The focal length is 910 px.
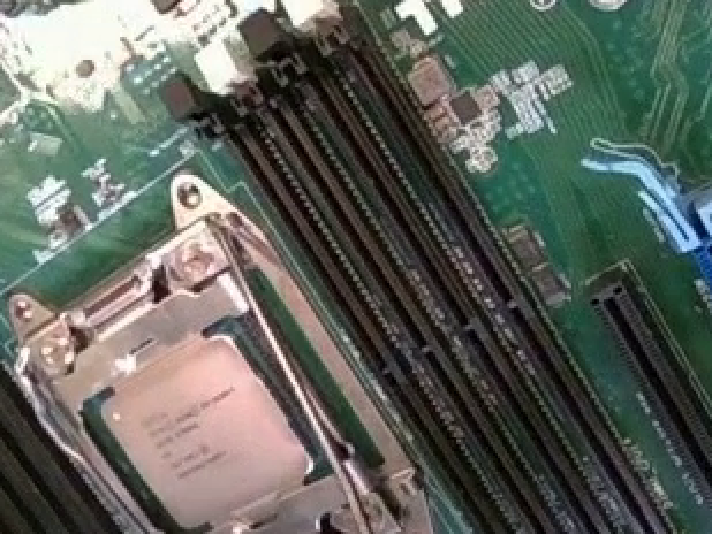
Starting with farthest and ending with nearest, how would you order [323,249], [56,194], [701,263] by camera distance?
[56,194]
[323,249]
[701,263]

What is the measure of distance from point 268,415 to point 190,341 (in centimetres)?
2.4

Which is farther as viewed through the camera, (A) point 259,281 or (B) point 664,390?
(A) point 259,281

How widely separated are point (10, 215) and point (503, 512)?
0.14m

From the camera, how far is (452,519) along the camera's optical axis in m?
0.21

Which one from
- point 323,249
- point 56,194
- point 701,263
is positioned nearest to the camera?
point 701,263

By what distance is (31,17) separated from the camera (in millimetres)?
200

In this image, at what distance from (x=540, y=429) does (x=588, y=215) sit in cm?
4.6

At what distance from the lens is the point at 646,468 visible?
0.19 metres

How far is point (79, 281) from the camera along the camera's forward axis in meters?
0.22

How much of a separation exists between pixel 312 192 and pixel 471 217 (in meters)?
0.03

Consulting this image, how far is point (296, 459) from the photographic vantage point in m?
0.20

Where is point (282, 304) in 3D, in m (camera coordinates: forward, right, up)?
(0.200, -0.016, -0.009)

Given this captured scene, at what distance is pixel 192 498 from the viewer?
21.5 cm

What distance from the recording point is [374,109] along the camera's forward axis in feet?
0.59

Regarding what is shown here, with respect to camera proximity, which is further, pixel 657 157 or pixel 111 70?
pixel 111 70

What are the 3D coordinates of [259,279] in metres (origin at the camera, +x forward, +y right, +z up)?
(0.200, -0.021, -0.003)

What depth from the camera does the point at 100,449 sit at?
223 mm

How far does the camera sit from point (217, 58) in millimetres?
171

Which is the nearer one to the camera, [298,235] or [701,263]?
[701,263]

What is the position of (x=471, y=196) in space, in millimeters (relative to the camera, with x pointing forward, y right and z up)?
(184, 23, 14)

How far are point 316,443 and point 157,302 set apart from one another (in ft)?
0.16

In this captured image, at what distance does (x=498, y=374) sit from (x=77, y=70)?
11.2cm
